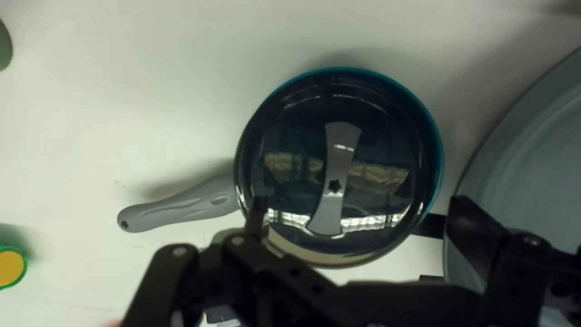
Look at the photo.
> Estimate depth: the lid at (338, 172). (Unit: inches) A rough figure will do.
That's 7 in.
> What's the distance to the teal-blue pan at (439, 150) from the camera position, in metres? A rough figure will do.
Approximately 0.18 m.
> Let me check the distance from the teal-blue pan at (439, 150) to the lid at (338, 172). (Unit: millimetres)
Approximately 55 mm.
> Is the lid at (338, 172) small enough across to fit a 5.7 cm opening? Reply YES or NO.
NO
